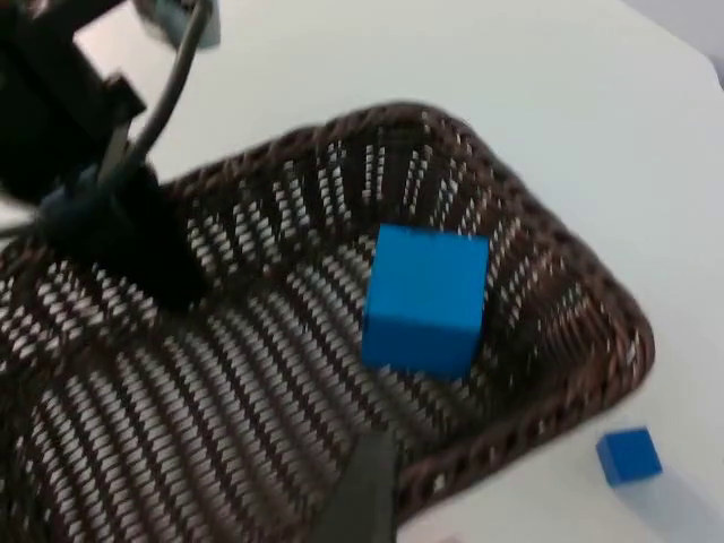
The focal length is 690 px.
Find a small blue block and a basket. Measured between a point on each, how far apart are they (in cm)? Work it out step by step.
Small blue block: at (628, 456), depth: about 43.4 cm
Basket: at (260, 373), depth: about 43.5 cm
Difference in the image plane: about 23.6 cm
Depth difference = 43.5 - 43.4 = 0.1 cm
Distance = sqrt(difference in the image plane^2 + depth difference^2) = sqrt(23.6^2 + 0.1^2) = 23.6 cm
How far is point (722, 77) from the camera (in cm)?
62.6
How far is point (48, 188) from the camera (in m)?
0.283
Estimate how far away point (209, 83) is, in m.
0.642
